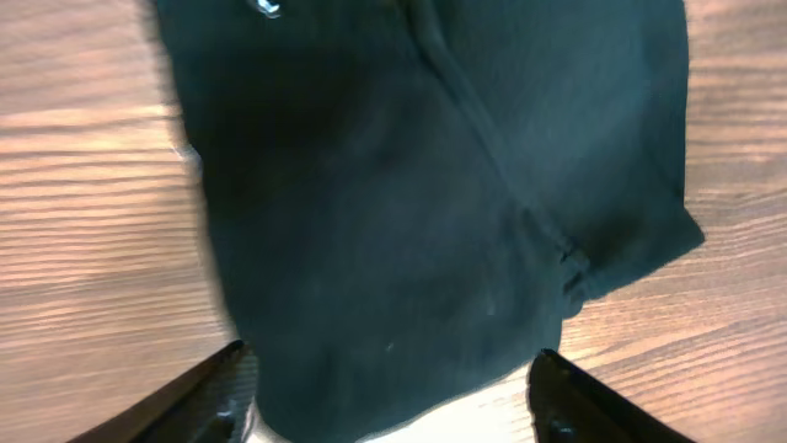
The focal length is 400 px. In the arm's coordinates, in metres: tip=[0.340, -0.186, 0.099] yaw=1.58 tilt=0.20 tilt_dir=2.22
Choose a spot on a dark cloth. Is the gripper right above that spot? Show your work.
Dark cloth: at (418, 185)
Spot straight below the gripper: (358, 224)
Gap right in the picture ≈ 0.029 m
Gap up in the picture ≈ 0.018 m
Picture right, in the arm's axes = (cos(yaw), sin(yaw)) = (cos(1.58), sin(1.58)) = (-0.009, 1.000)
Picture up, in the arm's axes = (-sin(yaw), cos(yaw)) = (-1.000, -0.009)
Move = gap right × picture right + gap up × picture up = 0.029 × (-0.009, 1.000) + 0.018 × (-1.000, -0.009) = (-0.018, 0.029) m
Target = tip + move = (0.340, -0.186) + (-0.018, 0.029) = (0.322, -0.157) m
Distance to move = √((-0.018)² + 0.029²) = 0.034 m
Lined up (within 0.02 m)? 0.034 ≥ 0.02, so no
